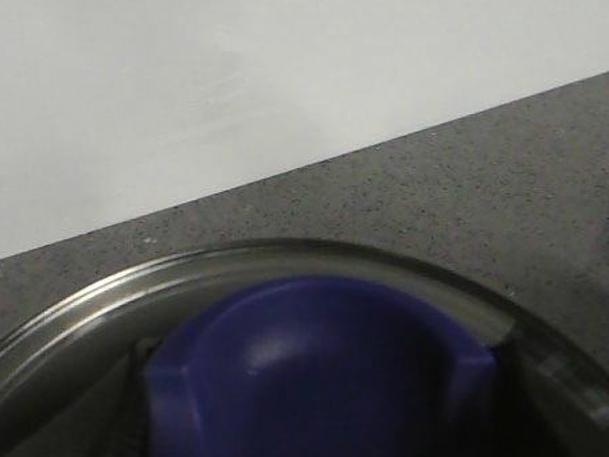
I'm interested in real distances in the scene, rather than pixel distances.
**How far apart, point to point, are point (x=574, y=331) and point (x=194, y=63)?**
0.255 m

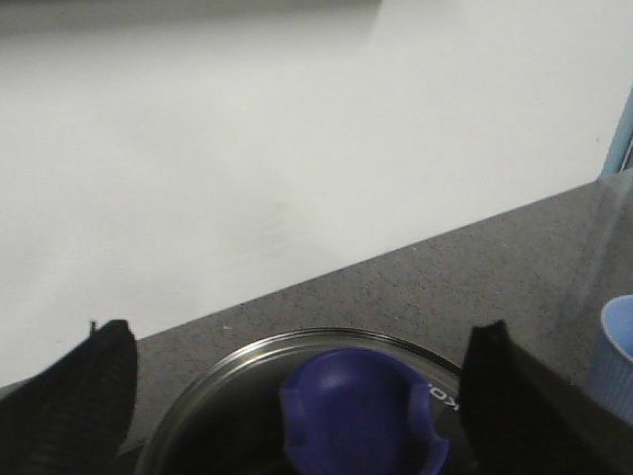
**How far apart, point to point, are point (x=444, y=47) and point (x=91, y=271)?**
0.350 m

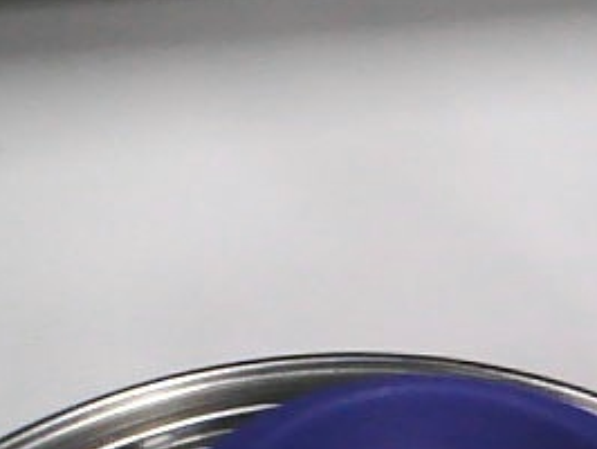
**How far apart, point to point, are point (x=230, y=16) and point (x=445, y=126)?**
0.092 m

